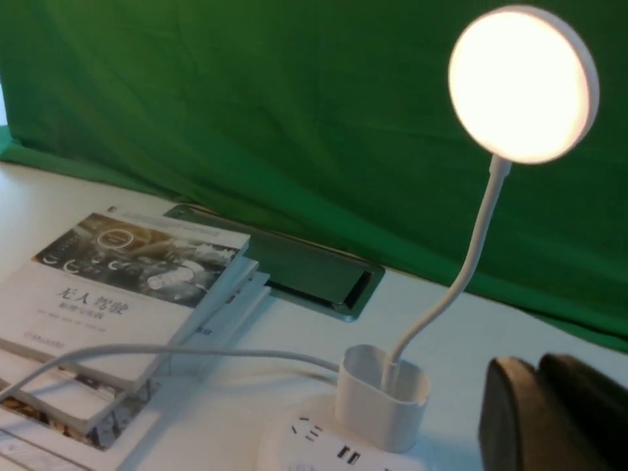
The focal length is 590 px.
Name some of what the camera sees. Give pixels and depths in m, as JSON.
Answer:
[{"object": "holder", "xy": [384, 396], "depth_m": 0.424}]

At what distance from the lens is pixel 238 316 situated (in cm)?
59.1

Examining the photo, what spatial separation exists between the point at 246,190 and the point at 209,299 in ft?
0.634

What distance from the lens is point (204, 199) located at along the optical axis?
755 mm

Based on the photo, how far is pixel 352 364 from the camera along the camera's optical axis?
0.458 metres

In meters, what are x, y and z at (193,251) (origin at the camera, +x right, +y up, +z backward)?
(-0.126, -0.017, -0.615)

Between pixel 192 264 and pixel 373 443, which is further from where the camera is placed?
pixel 192 264

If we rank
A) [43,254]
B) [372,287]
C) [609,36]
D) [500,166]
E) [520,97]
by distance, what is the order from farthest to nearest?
1. [372,287]
2. [43,254]
3. [609,36]
4. [500,166]
5. [520,97]

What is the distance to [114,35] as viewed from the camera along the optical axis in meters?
0.705

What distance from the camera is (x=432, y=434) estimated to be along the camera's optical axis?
50.3 cm

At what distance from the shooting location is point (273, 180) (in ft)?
2.330

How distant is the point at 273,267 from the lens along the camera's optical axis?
0.674 m

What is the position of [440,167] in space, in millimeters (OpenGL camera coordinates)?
(133, 71, -626)

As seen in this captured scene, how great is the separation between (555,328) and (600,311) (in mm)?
48

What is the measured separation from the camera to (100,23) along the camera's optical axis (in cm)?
70.4

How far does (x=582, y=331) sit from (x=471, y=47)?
1.415ft

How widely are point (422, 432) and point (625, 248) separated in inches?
11.05

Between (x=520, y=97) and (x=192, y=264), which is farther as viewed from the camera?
(x=192, y=264)
